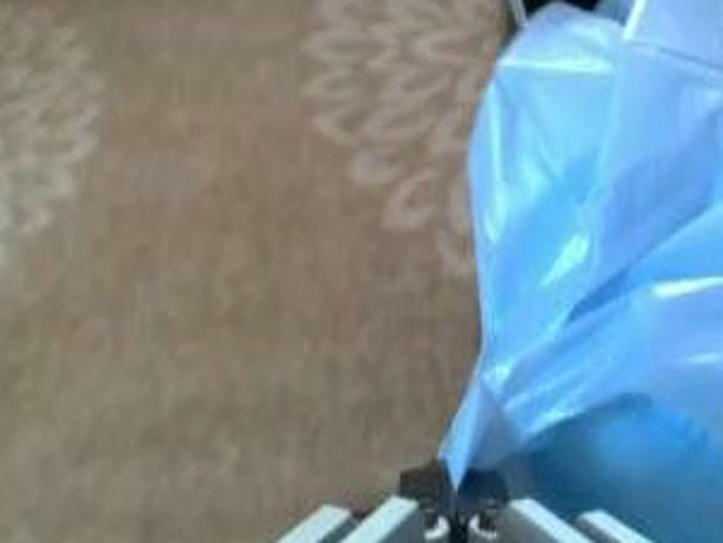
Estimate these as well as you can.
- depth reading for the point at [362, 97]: 64.1 cm
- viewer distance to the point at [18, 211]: 58.8 cm
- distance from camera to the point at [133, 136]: 62.9 cm
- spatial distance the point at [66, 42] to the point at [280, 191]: 26.0 cm
